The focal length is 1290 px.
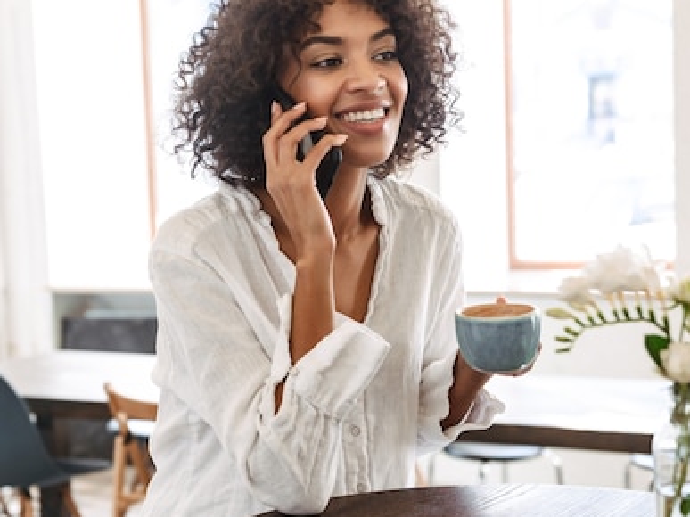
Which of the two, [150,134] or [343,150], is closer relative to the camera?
[343,150]

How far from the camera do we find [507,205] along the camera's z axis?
5.17 metres

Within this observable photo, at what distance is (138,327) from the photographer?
554cm

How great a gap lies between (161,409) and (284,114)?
1.33 feet

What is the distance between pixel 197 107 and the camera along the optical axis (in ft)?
5.83

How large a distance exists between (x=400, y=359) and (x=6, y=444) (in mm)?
2176

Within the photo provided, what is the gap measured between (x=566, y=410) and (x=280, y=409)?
191cm

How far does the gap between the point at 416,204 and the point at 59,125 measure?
4.27 m

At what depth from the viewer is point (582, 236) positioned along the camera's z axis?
511cm

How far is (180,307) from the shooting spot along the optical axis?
157cm

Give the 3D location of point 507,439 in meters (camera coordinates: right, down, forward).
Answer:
(0.40, 0.44, 3.15)

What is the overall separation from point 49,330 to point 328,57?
4.32 meters

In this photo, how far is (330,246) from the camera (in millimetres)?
1570

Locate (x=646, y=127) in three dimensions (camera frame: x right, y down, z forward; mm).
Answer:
(1148, -499, 4928)

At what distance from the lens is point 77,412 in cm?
369

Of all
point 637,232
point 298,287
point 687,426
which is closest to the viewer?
point 687,426

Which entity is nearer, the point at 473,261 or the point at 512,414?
the point at 512,414

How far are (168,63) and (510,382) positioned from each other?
297 centimetres

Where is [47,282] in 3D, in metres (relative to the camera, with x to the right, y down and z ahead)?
(-1.33, 0.11, 5.74)

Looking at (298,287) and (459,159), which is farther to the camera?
(459,159)

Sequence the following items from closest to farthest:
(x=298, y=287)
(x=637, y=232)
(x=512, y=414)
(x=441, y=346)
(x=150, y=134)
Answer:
(x=298, y=287) → (x=441, y=346) → (x=512, y=414) → (x=637, y=232) → (x=150, y=134)

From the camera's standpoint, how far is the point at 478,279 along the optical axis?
5.08 m

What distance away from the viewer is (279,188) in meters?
1.61
